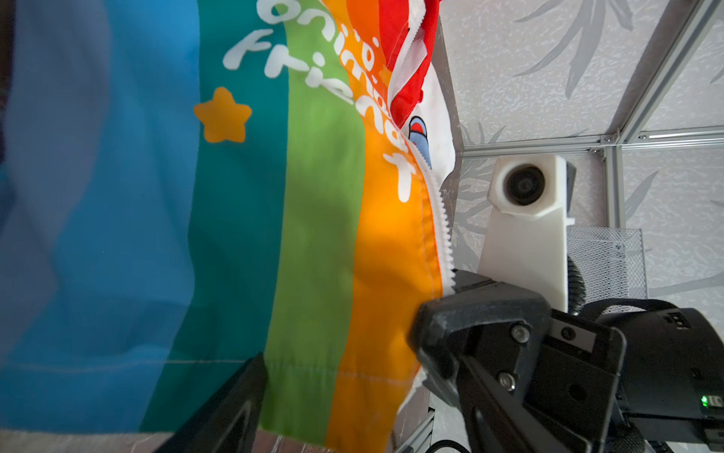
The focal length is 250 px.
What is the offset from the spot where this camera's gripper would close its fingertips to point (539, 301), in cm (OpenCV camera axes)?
(8.6, -1.7, 2.7)

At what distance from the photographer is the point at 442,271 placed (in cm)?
10.7

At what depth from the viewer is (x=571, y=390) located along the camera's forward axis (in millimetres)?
122

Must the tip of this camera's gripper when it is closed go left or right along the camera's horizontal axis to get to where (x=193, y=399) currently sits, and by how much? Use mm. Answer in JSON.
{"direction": "left", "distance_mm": 57}

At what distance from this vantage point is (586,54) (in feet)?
1.70

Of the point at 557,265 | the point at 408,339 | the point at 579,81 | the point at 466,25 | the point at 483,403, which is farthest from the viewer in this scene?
the point at 579,81

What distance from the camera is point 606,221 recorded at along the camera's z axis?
2.064 ft

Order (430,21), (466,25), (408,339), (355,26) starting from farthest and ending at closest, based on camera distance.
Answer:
1. (466,25)
2. (430,21)
3. (355,26)
4. (408,339)

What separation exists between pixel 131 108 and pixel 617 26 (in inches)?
28.71

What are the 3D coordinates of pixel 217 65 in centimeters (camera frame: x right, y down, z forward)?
(-6.0, -6.3, 10.6)

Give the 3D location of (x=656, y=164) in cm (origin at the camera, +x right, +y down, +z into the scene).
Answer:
(73.5, -14.3, 63.1)

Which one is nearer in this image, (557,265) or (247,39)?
(247,39)

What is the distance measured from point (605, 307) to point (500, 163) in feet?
0.43

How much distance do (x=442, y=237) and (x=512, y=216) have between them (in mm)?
67

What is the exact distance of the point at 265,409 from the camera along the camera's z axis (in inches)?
3.69

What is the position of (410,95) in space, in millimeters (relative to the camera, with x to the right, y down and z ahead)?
(62, -152, 318)

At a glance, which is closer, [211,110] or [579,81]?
[211,110]

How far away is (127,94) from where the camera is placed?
0.305ft

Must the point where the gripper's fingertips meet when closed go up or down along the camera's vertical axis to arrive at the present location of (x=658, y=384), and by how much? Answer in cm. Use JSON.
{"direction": "down", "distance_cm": 3.3}

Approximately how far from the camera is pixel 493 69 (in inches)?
23.12

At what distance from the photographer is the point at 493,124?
0.73m

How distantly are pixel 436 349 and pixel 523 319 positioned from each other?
5.4 centimetres

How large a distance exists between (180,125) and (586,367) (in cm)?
20.5

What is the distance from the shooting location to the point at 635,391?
15.0 centimetres

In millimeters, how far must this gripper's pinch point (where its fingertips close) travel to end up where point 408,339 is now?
22

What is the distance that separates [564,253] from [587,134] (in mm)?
792

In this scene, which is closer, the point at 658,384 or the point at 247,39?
the point at 247,39
